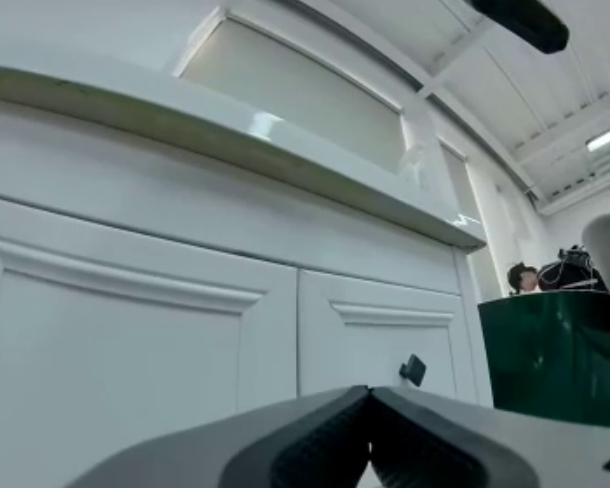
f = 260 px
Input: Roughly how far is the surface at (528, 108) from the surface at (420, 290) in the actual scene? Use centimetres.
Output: Approximately 334.3 centimetres.
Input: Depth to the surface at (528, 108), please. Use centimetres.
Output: Looks like 213.5 centimetres.
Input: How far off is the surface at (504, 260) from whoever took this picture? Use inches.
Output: Close to 88.5 inches.
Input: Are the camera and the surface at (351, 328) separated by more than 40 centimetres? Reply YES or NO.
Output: NO.
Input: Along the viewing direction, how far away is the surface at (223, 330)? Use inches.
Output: 8.4 inches or so.
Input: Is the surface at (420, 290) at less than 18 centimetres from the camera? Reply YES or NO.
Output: NO.
